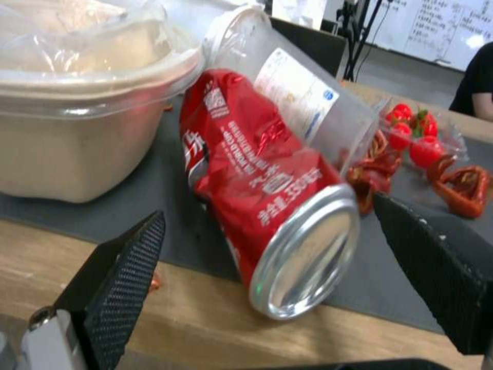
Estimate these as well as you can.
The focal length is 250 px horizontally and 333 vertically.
| the red can at (285, 208) camera range | 9cm |
| the red can at (285, 208) width | 5cm |
| depth of the white printed label at (303, 98) | 18cm |
